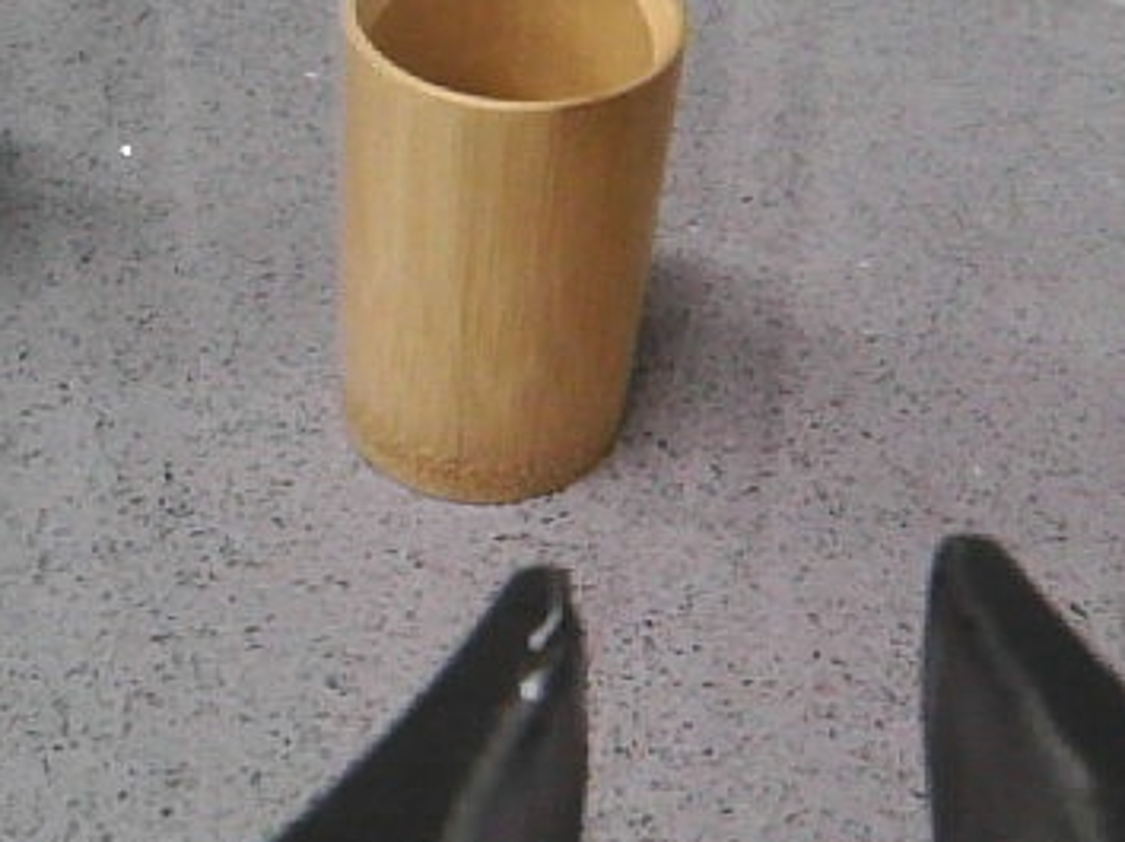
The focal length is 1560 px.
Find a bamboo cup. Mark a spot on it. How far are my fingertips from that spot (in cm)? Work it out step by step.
Where the fingertips would meet: at (782, 672), depth ≈ 11.7 cm
Bamboo cup: at (510, 55), depth ≈ 41.2 cm
Ahead = object depth - fingertip depth = 41.2 - 11.7 = 29.5 cm
Right of the fingertips ≈ -6.4 cm
Down from the fingertips ≈ -8.1 cm
Straight-line distance = √(ahead² + right² + down²) = √(29.5² + (-6.4)² + (-8.1)²) = 31.3 cm
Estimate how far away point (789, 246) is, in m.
0.52
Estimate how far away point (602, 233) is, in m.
0.37
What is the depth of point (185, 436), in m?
0.41
